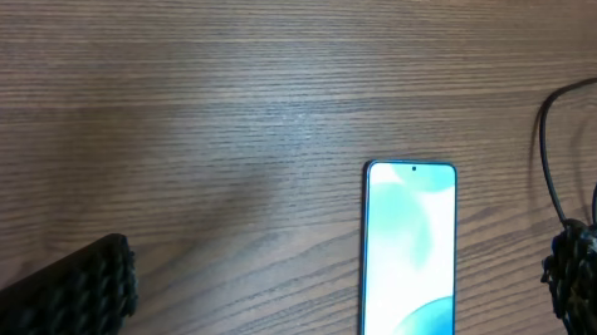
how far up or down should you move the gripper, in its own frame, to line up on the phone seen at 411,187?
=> 0.114 m down
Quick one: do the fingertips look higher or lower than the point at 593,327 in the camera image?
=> higher
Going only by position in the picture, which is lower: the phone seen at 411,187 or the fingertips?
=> the fingertips
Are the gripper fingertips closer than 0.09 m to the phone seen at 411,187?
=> no
